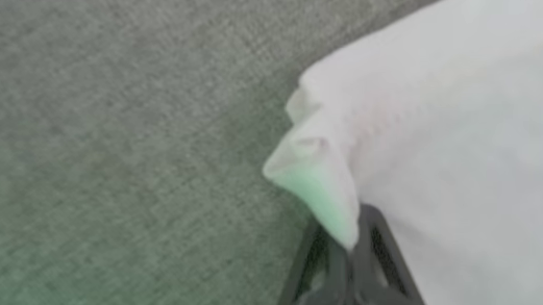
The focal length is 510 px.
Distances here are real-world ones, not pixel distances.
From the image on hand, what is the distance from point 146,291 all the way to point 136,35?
0.171ft

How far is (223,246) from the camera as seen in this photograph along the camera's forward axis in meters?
0.109

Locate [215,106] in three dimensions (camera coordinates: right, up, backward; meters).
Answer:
(-0.012, 0.010, -0.111)

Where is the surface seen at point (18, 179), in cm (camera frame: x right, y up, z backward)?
(-4.8, -0.5, -10.7)

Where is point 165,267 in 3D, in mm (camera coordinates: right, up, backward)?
(-21, -23, -108)

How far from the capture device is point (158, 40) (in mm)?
112

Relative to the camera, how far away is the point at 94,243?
0.107 meters

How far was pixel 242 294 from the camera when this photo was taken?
10.8cm

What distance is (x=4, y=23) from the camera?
0.363 feet

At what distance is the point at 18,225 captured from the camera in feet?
0.350

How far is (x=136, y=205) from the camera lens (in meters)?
0.108

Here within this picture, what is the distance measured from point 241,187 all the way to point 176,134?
0.056ft

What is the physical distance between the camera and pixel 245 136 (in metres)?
0.111

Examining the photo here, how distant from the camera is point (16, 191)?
0.352 feet
